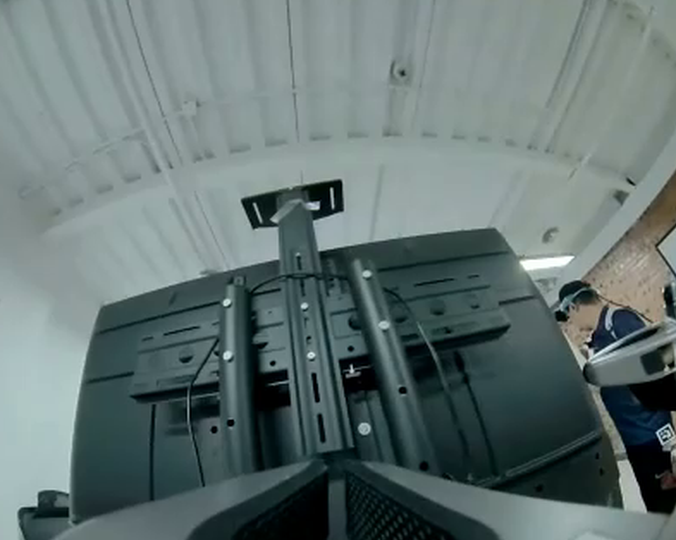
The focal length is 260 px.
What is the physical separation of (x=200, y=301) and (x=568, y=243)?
3.536 meters

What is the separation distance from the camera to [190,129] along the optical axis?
4.559 feet

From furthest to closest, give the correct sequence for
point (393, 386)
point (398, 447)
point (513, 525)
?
point (393, 386) → point (398, 447) → point (513, 525)

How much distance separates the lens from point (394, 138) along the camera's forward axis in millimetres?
1711

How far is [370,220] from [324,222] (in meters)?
0.397

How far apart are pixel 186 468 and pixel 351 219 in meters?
2.050

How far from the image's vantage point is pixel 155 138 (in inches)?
52.99

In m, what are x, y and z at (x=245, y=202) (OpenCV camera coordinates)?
(-0.230, -0.177, 0.647)

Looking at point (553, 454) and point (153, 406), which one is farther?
point (153, 406)

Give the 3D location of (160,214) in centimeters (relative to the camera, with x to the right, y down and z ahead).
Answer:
(-127.1, -46.1, 171.6)

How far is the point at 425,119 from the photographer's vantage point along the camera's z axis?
1652 millimetres

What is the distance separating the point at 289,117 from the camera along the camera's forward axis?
1.508 meters

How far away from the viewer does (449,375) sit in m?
0.410

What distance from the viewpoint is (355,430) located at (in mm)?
331

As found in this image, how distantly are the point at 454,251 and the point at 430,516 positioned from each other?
640 mm

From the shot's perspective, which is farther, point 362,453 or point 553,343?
point 553,343

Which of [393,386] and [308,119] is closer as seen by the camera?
[393,386]

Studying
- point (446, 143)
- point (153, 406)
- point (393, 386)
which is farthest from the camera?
point (446, 143)

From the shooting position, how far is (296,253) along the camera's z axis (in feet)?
1.635

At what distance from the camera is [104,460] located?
316 millimetres

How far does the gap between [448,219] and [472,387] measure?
2249 millimetres

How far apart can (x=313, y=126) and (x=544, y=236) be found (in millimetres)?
2301

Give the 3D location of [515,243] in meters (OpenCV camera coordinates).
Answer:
(2.079, -0.399, 2.814)
